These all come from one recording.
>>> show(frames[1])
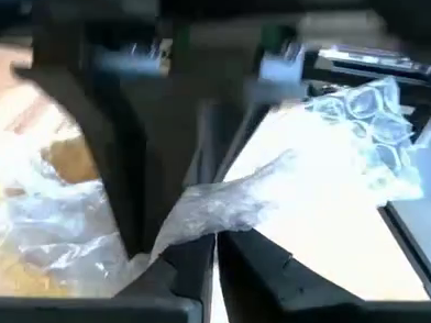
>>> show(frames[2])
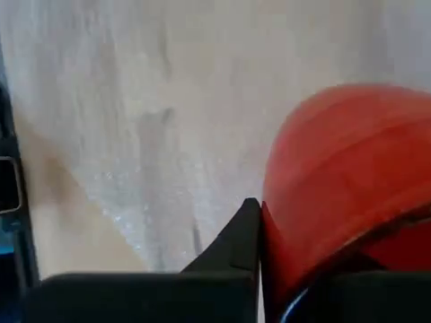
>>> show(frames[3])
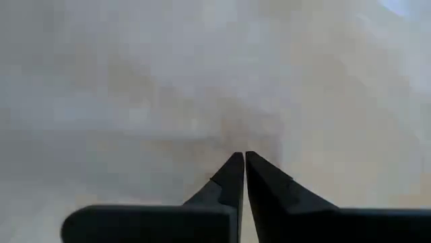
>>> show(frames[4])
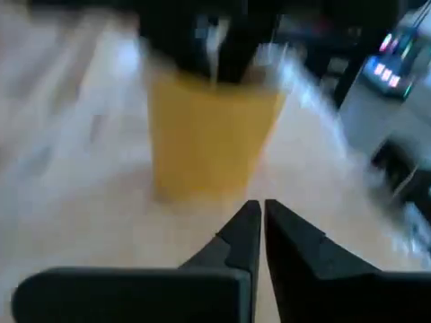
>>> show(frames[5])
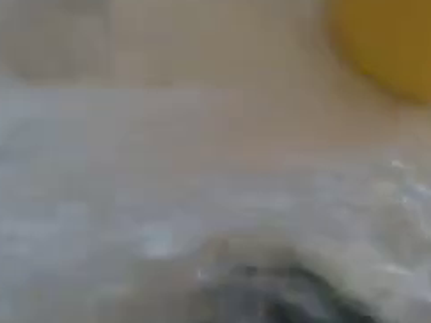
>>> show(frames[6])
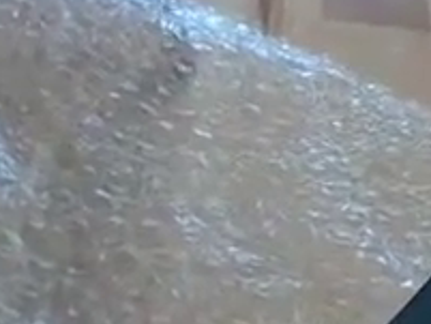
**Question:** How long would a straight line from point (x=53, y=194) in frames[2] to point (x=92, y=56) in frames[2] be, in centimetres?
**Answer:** 11.8 cm

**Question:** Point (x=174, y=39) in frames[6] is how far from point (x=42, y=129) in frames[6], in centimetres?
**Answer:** 5.9 cm

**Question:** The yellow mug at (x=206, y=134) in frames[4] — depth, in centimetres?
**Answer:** 17.2 cm

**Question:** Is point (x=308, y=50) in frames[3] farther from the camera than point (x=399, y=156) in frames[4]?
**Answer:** no

